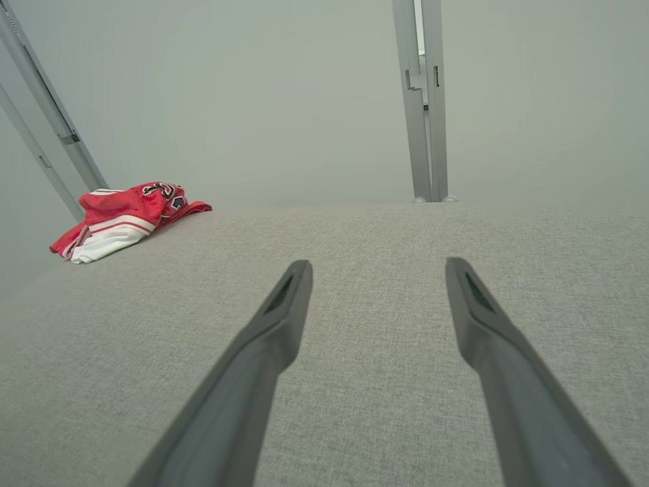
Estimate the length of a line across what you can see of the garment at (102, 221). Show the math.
Real span ≈ 23.2 cm
Opposite edges: (53, 244), (181, 187)
Span in pixels = √((181 - 53)² + (244 - 187)²) = 140 px
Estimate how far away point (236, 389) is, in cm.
6.5
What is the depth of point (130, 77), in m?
0.800
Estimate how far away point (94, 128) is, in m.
0.922
